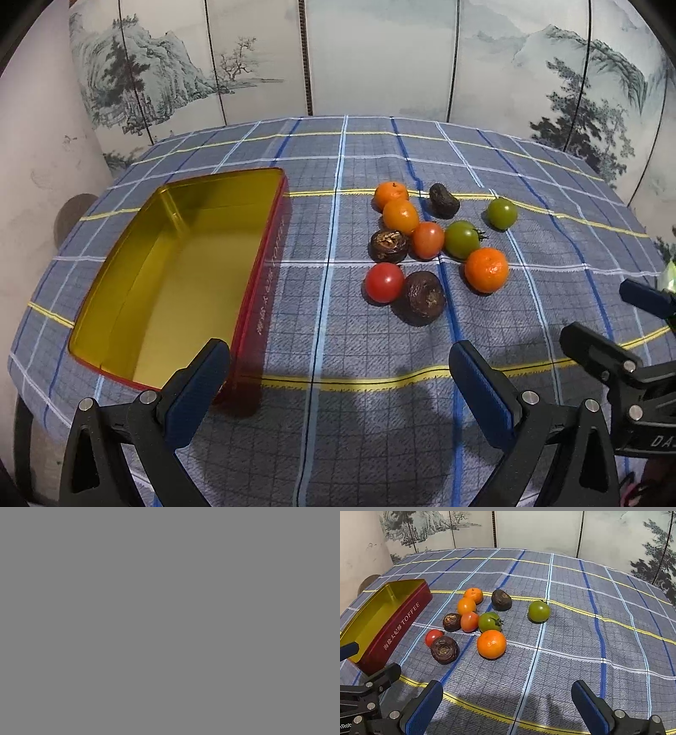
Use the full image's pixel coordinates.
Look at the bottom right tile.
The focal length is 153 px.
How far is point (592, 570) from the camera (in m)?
0.407
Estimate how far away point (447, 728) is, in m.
0.150
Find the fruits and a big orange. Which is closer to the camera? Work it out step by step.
Fruits: pixel (481, 620), depth ≈ 22.5 cm
Big orange: pixel (491, 644), depth ≈ 19.5 cm
Compare the depths: 19.5 < 22.5
Closer to the camera: big orange
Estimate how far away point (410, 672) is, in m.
0.199
